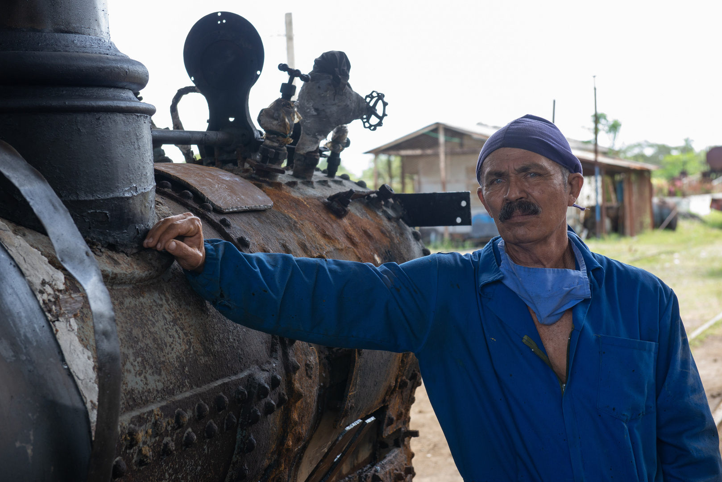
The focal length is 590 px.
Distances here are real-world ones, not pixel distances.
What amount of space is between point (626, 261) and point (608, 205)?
25.4ft

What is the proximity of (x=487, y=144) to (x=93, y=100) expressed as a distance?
45.9 inches

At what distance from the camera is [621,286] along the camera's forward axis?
1.76 meters

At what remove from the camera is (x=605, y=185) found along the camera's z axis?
2089 cm

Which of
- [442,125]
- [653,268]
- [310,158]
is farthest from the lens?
[442,125]

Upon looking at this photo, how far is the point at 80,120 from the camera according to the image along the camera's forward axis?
1326 millimetres

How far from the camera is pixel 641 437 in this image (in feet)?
5.36

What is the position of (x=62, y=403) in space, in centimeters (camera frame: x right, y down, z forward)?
(-56, 31, 111)

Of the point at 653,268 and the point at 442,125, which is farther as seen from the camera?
the point at 442,125

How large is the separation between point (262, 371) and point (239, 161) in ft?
3.67

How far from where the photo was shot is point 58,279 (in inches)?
47.1

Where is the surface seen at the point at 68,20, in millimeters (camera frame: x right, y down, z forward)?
(-656, -494, 1326)

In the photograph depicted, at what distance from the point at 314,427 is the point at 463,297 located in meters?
0.71

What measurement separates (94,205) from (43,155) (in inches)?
5.9

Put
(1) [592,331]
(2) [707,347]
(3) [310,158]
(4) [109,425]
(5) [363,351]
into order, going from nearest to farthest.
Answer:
(4) [109,425]
(1) [592,331]
(5) [363,351]
(3) [310,158]
(2) [707,347]

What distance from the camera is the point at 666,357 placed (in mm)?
1709

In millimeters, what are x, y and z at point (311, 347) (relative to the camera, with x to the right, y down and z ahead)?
(-161, 347, 1929)

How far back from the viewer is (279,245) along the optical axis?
1982 mm

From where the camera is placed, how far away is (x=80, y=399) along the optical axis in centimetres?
113

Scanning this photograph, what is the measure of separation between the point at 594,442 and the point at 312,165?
1.66m

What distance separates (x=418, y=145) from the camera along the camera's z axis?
17.8 m

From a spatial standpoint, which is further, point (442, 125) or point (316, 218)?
point (442, 125)

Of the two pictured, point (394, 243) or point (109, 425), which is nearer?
point (109, 425)
